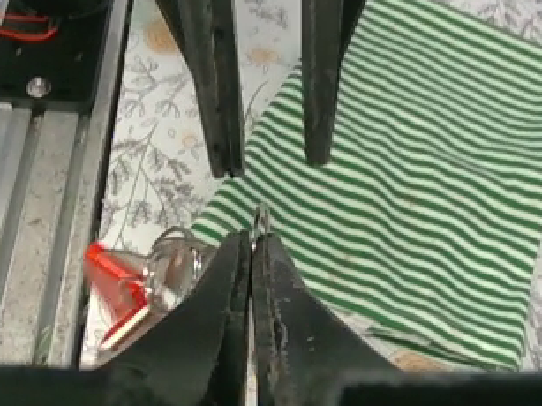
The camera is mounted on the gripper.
the striped cloth seen at (429,154) distance to camera	45.4 cm
closer one (the spot at pixel (233,108), the spot at pixel (412,166))	The spot at pixel (233,108)
closer to viewer the spot at pixel (209,207) vs the spot at pixel (461,67)	The spot at pixel (209,207)
the spot at pixel (435,129) observed depth	46.8 cm
the striped cloth seen at (429,154) distance from the spot at pixel (424,300)	10.6 cm
the spot at pixel (488,170) distance from lens	45.2 cm
the spot at pixel (424,300) depth value	39.7 cm
